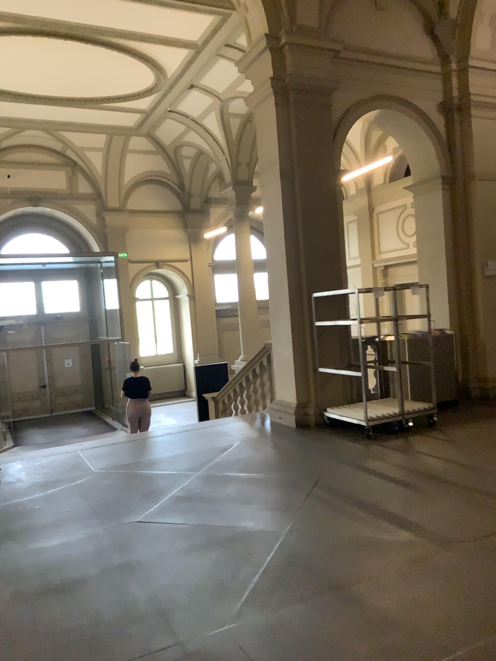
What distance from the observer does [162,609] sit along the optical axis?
283cm

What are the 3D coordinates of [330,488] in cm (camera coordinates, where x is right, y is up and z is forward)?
(65, -128, 443)

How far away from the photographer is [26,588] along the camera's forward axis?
3.17 m

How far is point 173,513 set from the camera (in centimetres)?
414

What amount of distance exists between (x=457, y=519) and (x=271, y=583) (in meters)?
1.45

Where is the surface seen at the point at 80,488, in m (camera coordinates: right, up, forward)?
(-1.50, -1.41, 4.90)

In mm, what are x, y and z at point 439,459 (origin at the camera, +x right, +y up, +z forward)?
(1713, -1181, 4980)

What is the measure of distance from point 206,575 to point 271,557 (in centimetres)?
41

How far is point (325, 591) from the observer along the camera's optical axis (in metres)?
2.88

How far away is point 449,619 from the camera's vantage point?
2.57 meters

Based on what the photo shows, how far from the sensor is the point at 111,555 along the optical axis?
3.52 meters

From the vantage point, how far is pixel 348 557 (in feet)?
10.6

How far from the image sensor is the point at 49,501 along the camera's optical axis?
15.1 ft

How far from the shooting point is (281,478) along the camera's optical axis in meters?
4.78
